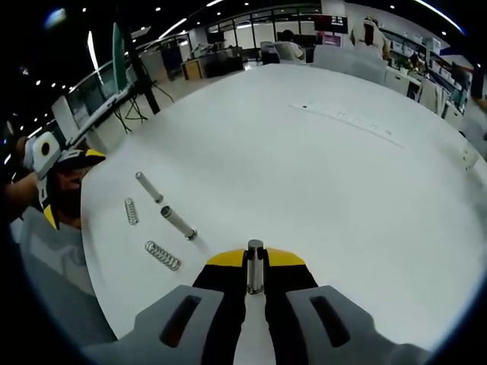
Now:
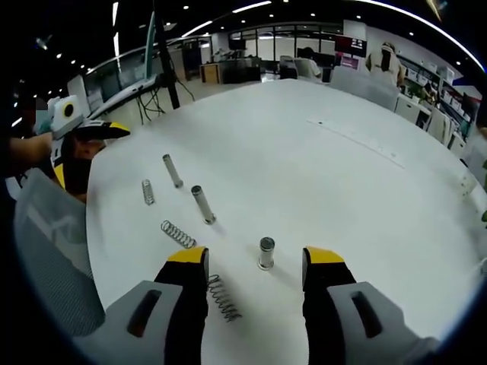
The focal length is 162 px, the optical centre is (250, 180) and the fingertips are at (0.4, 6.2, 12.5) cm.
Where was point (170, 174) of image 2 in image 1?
[148, 190]
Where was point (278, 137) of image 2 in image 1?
[260, 129]
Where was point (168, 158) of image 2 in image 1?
[141, 175]
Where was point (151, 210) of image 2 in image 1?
[136, 230]
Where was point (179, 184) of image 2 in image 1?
[160, 198]
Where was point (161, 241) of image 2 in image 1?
[149, 262]
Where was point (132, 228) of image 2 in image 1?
[121, 251]
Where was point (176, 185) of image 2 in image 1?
[157, 200]
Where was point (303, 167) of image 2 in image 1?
[289, 160]
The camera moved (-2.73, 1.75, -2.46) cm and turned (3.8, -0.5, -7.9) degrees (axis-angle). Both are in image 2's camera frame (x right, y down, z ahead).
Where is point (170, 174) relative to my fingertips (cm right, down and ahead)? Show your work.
Same point in image 1: (148, 190)
Lens distortion: too large to triangulate
Estimated depth ≈ 22.5 cm
Right of the camera ≈ -12.1 cm
Down from the camera ≈ -0.9 cm
From the fingertips = (right, down, depth) - fingertips = (-12.1, -0.9, 22.5) - (0.4, 6.2, 12.5) = (-12.5, -7.1, 10.0) cm
Between the fingers? no
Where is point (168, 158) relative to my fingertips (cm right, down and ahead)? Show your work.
Same point in image 1: (141, 175)
Lens distortion: too large to triangulate
Estimated depth ≈ 20.9 cm
Right of the camera ≈ -11.7 cm
Down from the camera ≈ -3.1 cm
From the fingertips = (right, down, depth) - fingertips = (-11.7, -3.1, 20.9) - (0.4, 6.2, 12.5) = (-12.1, -9.3, 8.4) cm
Between the fingers? no
